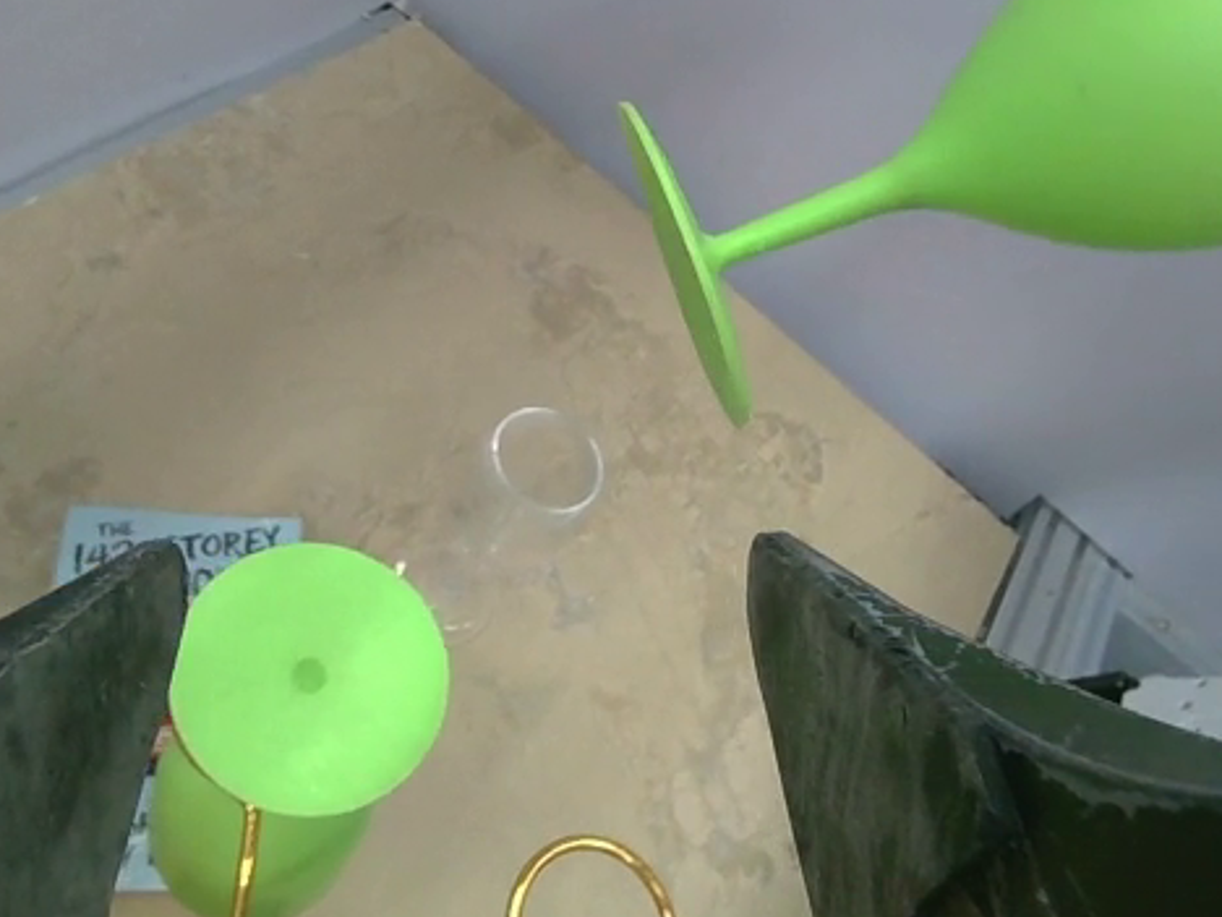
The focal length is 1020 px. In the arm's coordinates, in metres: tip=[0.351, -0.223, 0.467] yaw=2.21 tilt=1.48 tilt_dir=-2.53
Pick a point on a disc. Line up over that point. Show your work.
Disc: pixel (312, 662)
Spot straight below the gripper: (300, 802)
Offset right in the image: about -0.001 m
Offset up in the image: about 0.038 m
Image right, in the arm's axes = (cos(yaw), sin(yaw)) = (cos(2.21), sin(2.21)) = (-0.597, 0.803)
Image up, in the arm's axes = (-sin(yaw), cos(yaw)) = (-0.803, -0.597)
Move = offset right * image right + offset up * image up = -0.001 * (-0.597, 0.803) + 0.038 * (-0.803, -0.597) = (-0.030, -0.023) m
Goal = tip + move = (0.351, -0.223) + (-0.030, -0.023) = (0.321, -0.246) m
Length of the move = sqrt((-0.030)^2 + (-0.023)^2) = 0.038 m
Lined up before the move (within 0.02 m)? 0.038 >= 0.02, so no
